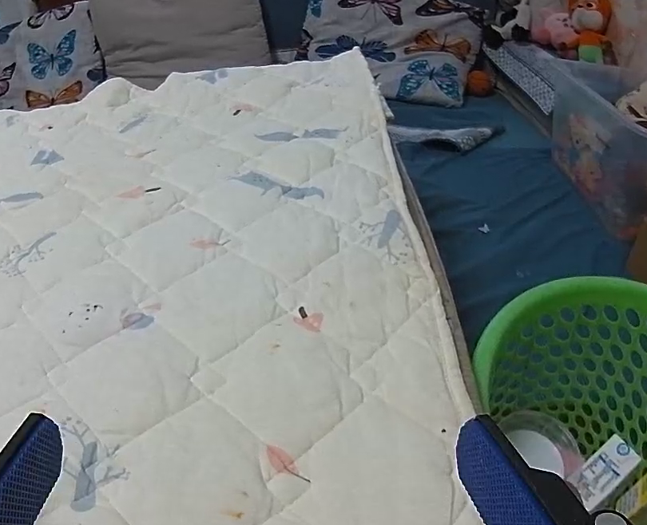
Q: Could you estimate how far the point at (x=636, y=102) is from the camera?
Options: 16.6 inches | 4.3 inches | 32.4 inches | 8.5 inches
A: 32.4 inches
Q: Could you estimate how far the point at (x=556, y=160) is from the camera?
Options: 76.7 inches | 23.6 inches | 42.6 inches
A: 42.6 inches
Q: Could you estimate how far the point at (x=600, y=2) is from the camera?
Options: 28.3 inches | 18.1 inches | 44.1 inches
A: 44.1 inches
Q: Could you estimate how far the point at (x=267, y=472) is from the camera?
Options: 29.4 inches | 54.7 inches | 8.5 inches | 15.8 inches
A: 8.5 inches
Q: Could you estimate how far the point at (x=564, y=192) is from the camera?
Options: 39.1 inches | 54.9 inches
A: 39.1 inches
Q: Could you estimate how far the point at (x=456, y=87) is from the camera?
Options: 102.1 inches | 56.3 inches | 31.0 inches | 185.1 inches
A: 56.3 inches
